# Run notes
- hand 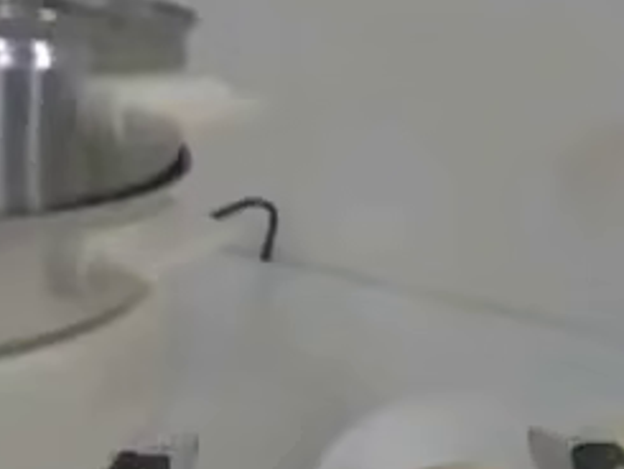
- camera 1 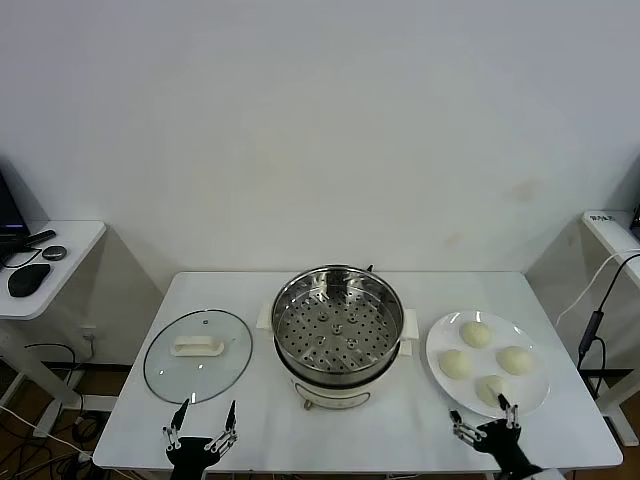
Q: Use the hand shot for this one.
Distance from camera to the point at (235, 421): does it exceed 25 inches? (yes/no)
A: No.
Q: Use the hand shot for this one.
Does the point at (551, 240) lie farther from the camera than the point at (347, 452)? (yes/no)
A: Yes.
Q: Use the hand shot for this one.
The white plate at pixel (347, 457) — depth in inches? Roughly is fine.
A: 17 inches.
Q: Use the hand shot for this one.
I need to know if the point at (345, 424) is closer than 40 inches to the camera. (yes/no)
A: Yes.
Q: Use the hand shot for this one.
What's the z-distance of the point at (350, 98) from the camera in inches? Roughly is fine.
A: 27 inches.
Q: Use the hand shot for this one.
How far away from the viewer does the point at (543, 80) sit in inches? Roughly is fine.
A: 25 inches.
